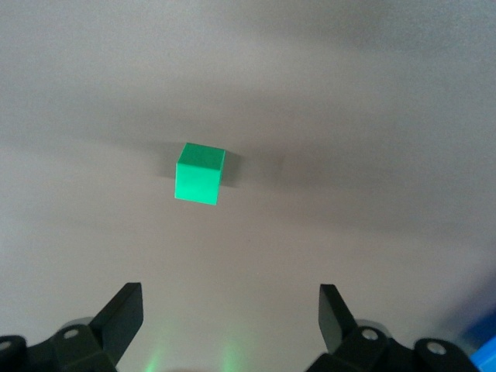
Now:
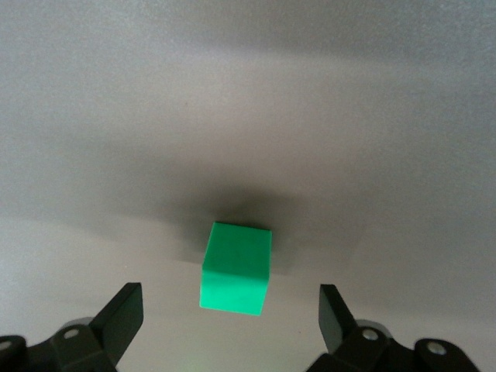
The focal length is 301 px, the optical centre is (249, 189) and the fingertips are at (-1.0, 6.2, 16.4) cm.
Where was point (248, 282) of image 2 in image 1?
[207, 172]
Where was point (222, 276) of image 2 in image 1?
[189, 167]
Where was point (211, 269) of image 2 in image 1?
[183, 163]
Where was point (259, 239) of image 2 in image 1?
[216, 153]
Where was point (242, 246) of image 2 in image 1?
[205, 157]
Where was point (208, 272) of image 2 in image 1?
[180, 164]
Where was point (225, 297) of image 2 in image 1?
[193, 189]
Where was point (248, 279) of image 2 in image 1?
[207, 169]
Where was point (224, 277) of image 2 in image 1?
[191, 168]
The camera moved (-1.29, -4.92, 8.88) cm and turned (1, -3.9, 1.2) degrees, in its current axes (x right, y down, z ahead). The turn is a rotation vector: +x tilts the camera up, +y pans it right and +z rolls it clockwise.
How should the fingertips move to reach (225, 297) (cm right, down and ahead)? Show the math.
In image 1: (193, 189)
Lens distortion: small
Without the rotation = (193, 189) rotated by (-1, 3.9, -1.2) degrees = (214, 195)
Shift in y = 195 − 297 = -102 px
Pixels from centre = 195 − 189 = 6 px
Depth = (focal length × move down − pixels from centre × move ahead) / shift = (301 × (-4.92) − 6 × 8.88) / (-102) = (-1480.92 − 53.28) / (-102) = -1534.2 / (-102) = 15.0 cm
Right of the camera = (x − centre x) × depth / focal length = (225 − 249) × 15.0 / 301 = -1.2 cm
Down from the camera = (y − centre y) × depth / focal length = (297 − 189) × 15.0 / 301 = 5.4 cm
Offset = (right, down, depth) − fingertips = (-1.2, 5.4, 15.0) − (-1.0, 6.2, 16.4) = (-0.2, -0.8, -1.4) cm
If I closed now, would that point be between the fingertips? yes
